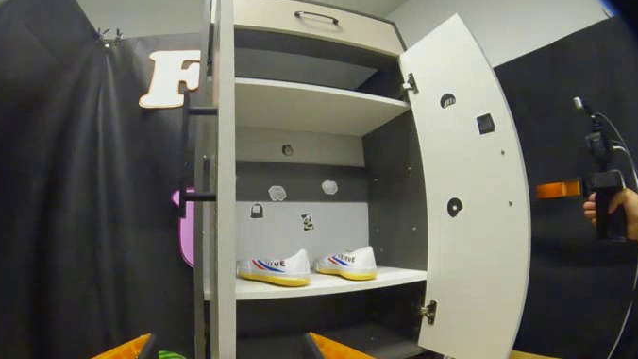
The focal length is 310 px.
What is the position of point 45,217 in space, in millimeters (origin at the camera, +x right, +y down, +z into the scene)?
(-649, 95, 501)

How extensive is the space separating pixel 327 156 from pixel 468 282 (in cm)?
55.5

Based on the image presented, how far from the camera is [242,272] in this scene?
58.1 centimetres

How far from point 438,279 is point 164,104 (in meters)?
0.955

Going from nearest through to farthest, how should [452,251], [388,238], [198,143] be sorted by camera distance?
[198,143], [452,251], [388,238]

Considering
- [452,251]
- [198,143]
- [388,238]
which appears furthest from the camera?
[388,238]

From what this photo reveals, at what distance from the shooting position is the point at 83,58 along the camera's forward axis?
0.679m

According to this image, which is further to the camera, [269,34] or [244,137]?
[244,137]

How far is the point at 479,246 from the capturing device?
484mm

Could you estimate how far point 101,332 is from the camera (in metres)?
0.591

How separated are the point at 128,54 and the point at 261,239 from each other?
921mm

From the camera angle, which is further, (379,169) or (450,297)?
(379,169)

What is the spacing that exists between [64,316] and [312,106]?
88.3cm

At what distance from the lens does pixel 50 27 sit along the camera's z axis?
0.439m

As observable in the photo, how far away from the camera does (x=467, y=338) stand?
1.466ft

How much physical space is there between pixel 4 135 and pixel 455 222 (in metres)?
0.911

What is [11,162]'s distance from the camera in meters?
0.364

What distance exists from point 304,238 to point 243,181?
24.0cm

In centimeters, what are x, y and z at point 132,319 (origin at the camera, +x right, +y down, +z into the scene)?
(-52.8, 47.9, 67.6)

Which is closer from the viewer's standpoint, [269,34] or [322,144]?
[269,34]

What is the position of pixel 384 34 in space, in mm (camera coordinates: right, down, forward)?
(203, -430, 711)

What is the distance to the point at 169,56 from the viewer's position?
92.5cm

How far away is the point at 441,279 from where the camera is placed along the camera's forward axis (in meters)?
0.564
